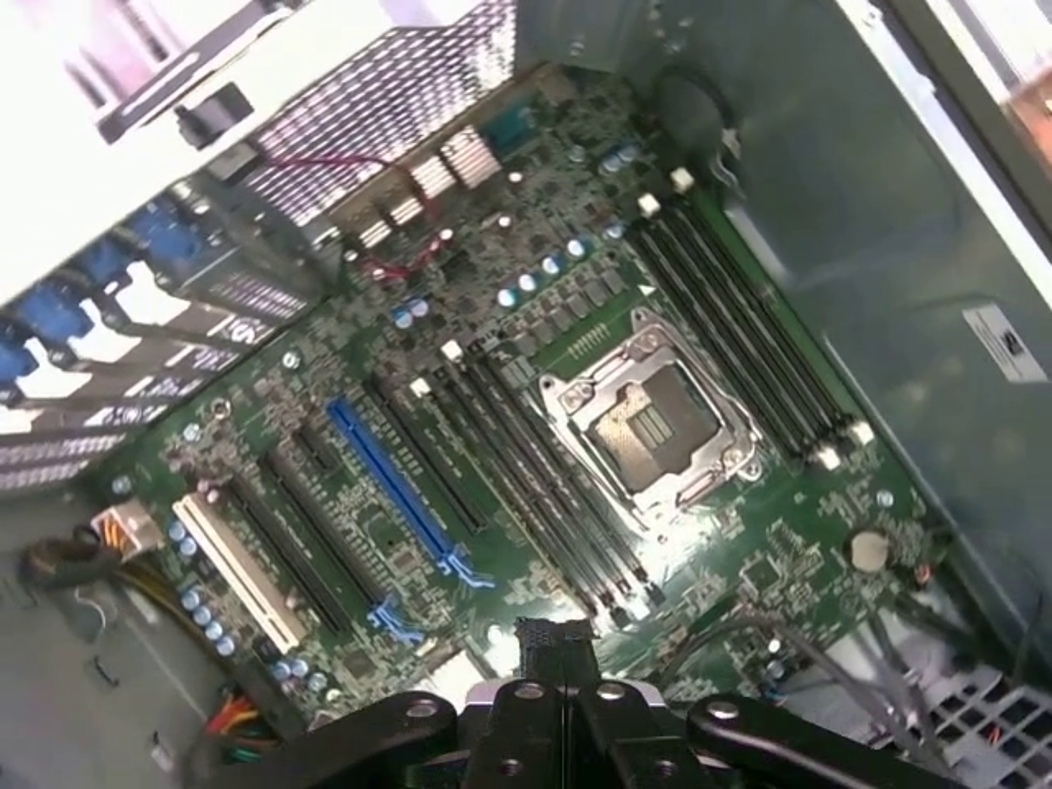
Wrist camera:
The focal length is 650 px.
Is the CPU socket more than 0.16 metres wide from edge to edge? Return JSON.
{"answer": false}
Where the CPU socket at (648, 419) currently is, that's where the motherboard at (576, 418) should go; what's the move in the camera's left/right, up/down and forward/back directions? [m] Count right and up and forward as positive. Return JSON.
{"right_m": 0.037, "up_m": -0.001, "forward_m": 0.007}
